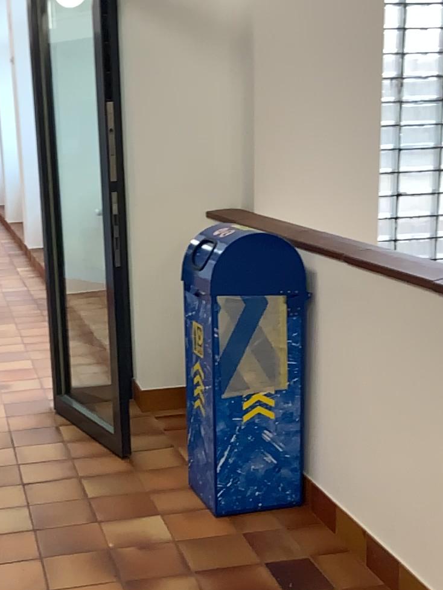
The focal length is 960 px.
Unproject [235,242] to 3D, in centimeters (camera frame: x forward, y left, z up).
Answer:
(360, -5, 19)

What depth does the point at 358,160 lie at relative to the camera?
4980 mm

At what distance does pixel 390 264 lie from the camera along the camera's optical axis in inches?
120

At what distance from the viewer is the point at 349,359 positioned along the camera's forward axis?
3313mm

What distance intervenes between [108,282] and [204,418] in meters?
0.95

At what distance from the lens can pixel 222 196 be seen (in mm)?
5062

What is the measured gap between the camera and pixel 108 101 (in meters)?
4.06

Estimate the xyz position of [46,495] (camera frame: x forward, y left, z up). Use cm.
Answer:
(391, 73, -83)

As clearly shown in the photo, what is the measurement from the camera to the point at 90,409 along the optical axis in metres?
4.86

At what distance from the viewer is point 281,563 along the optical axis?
3.28 metres

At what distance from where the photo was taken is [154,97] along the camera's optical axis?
15.9ft

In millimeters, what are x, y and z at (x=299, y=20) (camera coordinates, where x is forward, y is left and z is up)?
(4750, -364, 1297)

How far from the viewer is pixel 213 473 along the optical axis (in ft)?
11.9
